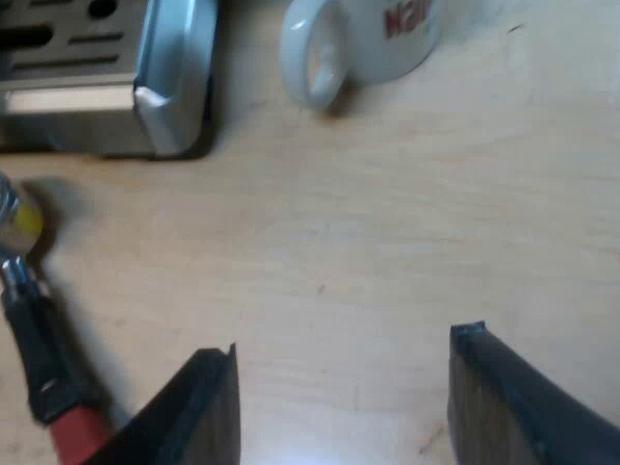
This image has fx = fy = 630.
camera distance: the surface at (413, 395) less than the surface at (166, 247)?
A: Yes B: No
A

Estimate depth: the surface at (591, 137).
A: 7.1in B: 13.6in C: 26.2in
B

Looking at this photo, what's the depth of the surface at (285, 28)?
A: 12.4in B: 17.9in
A

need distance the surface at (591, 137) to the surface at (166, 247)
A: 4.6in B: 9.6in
B

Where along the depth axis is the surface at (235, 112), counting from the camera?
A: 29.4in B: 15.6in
B

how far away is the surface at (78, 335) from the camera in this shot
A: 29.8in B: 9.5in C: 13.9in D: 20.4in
C

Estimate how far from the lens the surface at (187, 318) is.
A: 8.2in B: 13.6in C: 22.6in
B

